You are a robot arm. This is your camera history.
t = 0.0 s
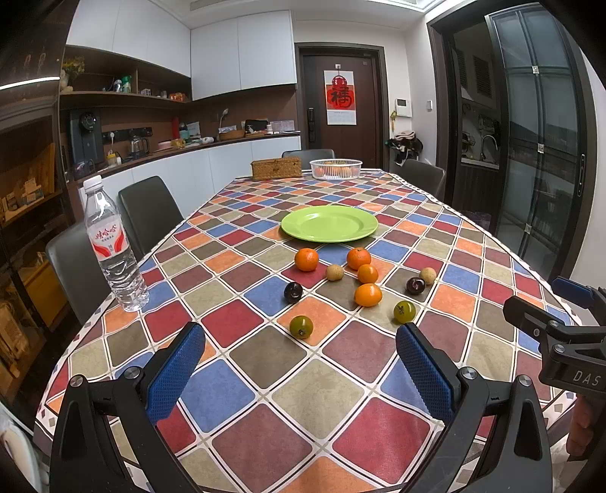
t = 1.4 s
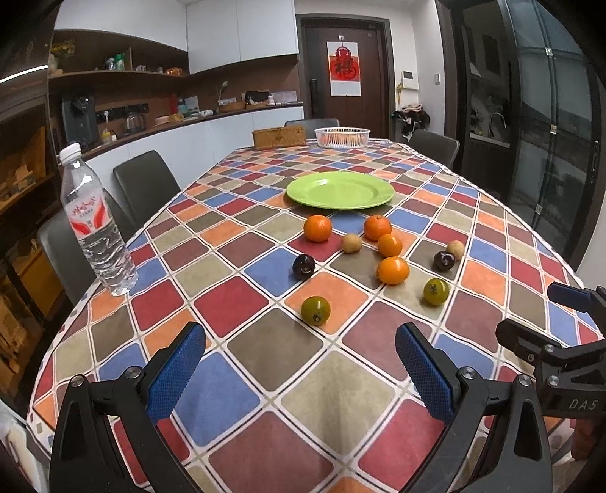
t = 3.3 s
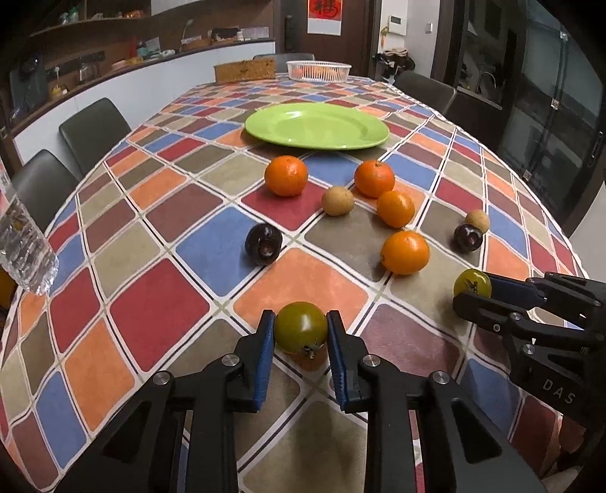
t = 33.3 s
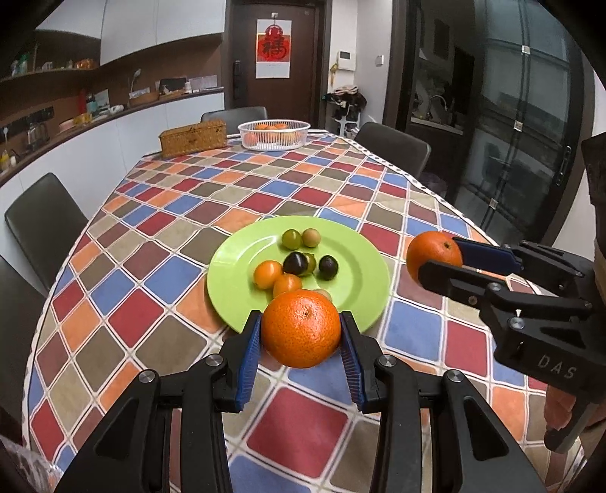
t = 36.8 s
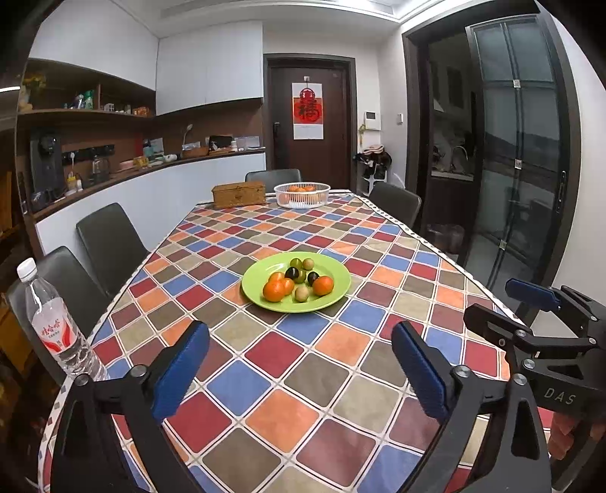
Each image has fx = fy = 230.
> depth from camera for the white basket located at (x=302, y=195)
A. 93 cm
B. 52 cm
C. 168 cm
A
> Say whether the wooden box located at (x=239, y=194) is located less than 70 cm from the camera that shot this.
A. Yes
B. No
B
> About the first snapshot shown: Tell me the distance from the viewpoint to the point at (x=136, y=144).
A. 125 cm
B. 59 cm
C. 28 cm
A
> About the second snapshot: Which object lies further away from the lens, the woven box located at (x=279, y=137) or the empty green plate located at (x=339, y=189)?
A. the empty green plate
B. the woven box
B
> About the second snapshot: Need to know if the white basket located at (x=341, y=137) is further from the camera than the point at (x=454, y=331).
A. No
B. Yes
B
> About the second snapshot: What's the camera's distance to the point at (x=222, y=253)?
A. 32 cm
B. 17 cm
A
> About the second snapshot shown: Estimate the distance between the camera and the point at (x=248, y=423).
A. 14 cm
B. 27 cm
A
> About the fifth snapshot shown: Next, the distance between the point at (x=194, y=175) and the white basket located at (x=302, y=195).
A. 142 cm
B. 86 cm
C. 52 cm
A
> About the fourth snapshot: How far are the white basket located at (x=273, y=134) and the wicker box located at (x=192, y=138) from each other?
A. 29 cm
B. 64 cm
A
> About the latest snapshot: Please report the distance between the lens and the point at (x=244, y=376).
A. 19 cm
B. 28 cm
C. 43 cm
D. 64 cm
B
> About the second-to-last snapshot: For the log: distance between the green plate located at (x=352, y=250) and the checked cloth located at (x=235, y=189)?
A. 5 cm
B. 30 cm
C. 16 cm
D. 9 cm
B
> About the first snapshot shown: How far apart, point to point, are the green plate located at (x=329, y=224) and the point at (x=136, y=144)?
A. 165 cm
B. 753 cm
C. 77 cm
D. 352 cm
A
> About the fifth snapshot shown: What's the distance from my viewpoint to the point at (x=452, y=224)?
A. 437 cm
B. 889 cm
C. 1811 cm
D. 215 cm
D
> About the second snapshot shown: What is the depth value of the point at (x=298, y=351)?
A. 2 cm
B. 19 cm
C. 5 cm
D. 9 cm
B
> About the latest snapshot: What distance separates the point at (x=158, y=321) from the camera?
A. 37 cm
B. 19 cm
A
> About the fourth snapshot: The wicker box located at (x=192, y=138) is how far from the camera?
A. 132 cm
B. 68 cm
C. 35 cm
B
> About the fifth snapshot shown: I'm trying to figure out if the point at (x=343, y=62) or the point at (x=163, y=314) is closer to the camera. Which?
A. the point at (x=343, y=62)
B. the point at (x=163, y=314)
B
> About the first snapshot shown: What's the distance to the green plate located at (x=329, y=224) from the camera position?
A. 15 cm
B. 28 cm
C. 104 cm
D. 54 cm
D
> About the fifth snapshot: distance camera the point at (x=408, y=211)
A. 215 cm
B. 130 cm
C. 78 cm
C
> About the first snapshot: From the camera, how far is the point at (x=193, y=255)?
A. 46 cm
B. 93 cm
A
